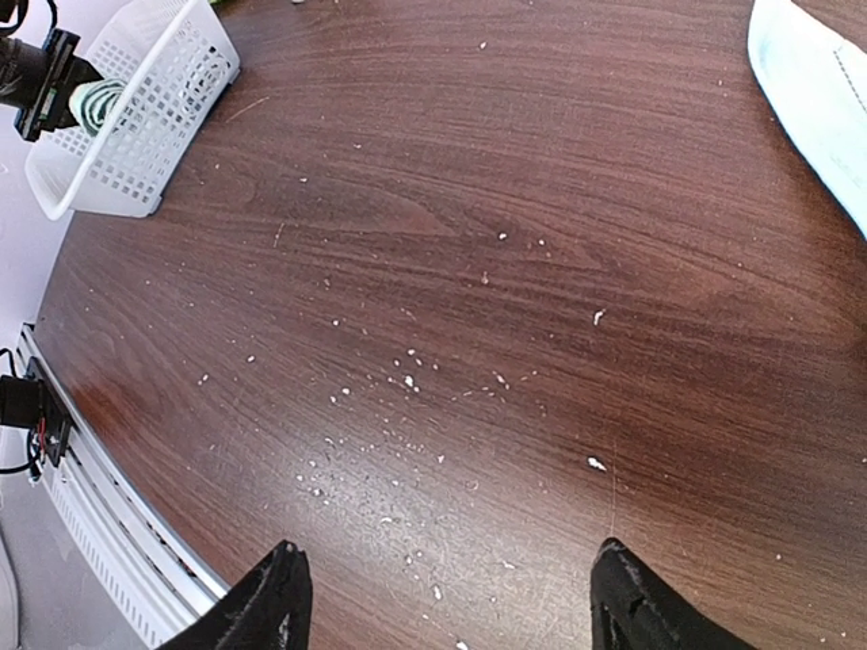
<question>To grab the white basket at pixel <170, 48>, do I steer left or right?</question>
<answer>left</answer>
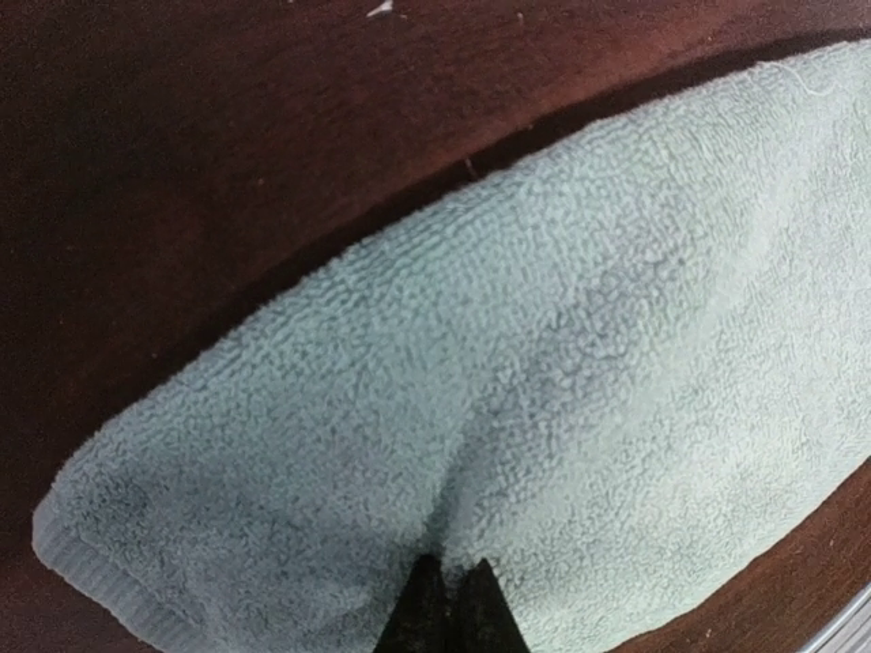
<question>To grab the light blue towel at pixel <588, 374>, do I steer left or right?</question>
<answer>right</answer>
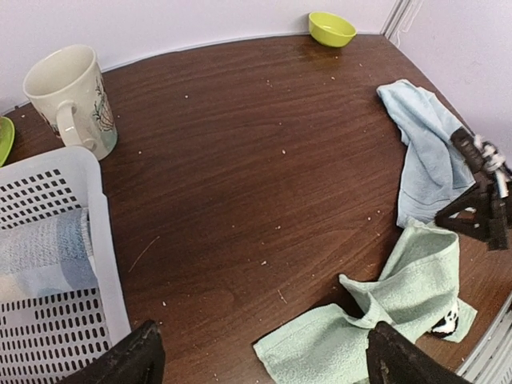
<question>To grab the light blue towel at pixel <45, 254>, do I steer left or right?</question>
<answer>left</answer>
